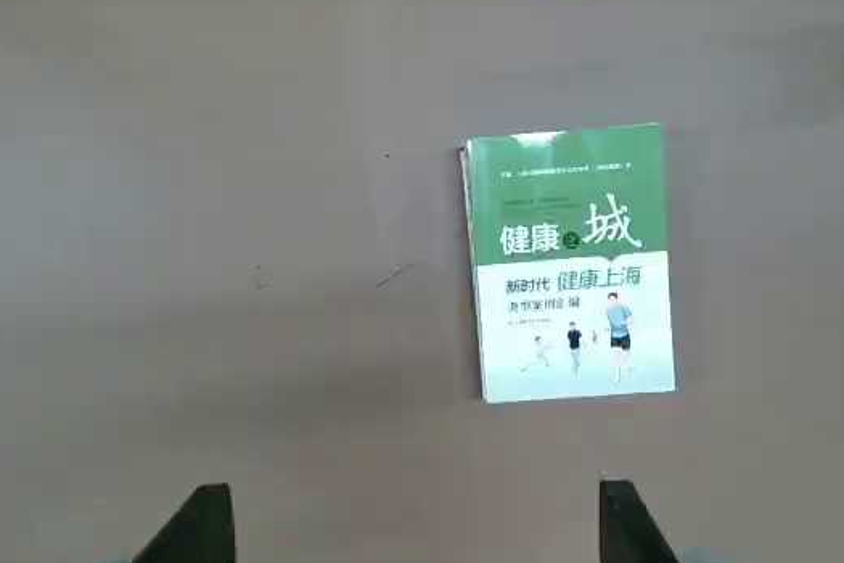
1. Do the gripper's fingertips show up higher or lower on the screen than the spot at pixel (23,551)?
Higher
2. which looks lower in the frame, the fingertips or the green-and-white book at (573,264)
The fingertips
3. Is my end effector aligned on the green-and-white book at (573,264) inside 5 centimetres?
No
